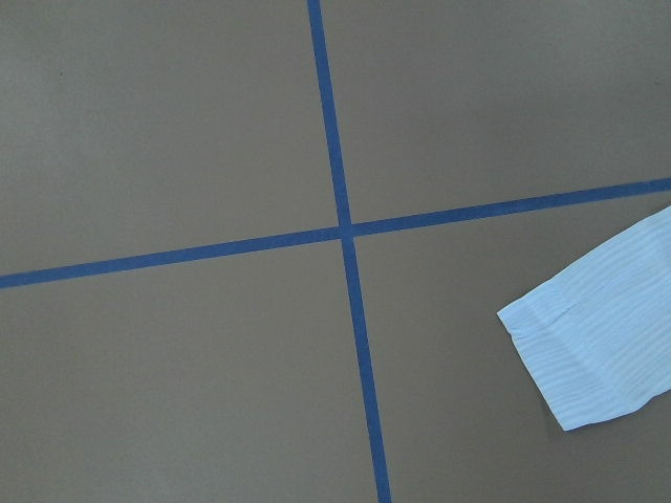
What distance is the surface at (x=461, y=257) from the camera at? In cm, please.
Approx. 37.9 centimetres.

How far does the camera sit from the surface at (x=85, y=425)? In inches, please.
Approx. 15.0 inches.

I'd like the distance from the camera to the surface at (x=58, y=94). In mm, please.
Approx. 393 millimetres.

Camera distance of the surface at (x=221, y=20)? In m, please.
Approx. 0.392 metres.

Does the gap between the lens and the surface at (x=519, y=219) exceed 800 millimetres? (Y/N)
N.

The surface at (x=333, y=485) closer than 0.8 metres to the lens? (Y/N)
Y.

